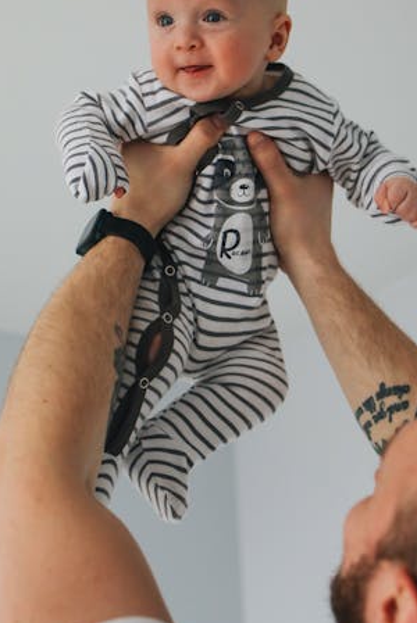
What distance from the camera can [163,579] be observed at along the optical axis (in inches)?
138

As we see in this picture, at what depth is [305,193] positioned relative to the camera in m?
1.14

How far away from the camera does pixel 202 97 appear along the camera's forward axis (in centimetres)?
107

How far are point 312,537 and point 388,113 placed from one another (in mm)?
1330

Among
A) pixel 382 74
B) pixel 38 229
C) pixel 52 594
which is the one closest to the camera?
pixel 52 594

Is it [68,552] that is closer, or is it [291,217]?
[68,552]

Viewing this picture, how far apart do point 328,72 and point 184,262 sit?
1.48 meters

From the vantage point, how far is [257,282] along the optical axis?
1115 mm

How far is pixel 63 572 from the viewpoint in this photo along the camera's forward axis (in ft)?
2.27

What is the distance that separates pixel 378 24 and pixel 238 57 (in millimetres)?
1312

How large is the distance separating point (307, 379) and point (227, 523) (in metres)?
0.52

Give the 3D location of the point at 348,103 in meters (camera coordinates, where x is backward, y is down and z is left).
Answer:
(-2.59, -0.45, -0.30)

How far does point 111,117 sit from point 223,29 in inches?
5.3

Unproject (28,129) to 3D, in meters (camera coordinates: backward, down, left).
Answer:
(-2.64, -0.40, 0.40)

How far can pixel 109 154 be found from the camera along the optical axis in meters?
1.04

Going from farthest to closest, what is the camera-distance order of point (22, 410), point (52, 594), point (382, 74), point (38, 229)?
1. point (38, 229)
2. point (382, 74)
3. point (22, 410)
4. point (52, 594)

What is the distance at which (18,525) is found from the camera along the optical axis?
28.5 inches

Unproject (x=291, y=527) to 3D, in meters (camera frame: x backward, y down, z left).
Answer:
(-3.51, 0.62, -0.24)

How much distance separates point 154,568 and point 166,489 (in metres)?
2.55

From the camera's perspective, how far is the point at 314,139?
1137 mm

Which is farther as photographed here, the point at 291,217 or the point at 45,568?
the point at 291,217

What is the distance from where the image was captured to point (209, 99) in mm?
1078

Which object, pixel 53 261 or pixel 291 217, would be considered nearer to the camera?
pixel 291 217
